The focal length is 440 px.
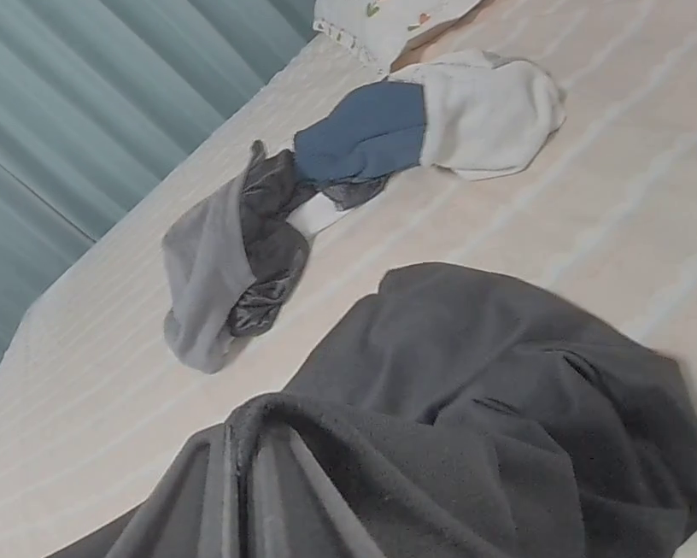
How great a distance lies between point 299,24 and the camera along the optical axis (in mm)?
1398

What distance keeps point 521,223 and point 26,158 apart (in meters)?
1.741

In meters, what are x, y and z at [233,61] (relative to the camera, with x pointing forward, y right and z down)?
(1.374, -0.376, -0.752)

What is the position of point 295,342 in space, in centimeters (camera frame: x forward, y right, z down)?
(45.4, -5.3, 6.5)

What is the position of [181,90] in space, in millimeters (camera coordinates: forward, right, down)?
(1383, -573, -662)

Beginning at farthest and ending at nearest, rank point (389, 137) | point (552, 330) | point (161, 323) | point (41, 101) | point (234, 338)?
point (41, 101)
point (161, 323)
point (234, 338)
point (389, 137)
point (552, 330)

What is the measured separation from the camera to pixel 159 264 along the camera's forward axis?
0.838 metres

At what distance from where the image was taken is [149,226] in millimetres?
1052

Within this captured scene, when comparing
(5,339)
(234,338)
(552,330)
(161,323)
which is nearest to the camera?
(552,330)

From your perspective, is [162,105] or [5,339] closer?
[162,105]

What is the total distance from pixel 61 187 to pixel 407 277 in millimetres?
1650

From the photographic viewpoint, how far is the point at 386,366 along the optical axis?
315 millimetres

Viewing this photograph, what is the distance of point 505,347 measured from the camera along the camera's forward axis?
273 millimetres

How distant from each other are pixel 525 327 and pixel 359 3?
689 mm

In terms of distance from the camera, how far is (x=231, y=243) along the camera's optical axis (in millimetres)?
477

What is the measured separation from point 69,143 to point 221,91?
0.626 metres

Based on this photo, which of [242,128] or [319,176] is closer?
[319,176]

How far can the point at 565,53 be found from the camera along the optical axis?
1.435 feet

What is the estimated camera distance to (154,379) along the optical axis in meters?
0.569

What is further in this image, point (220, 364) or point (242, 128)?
point (242, 128)

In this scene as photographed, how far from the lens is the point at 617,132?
0.347m

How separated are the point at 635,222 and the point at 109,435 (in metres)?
0.633

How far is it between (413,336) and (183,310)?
277 mm
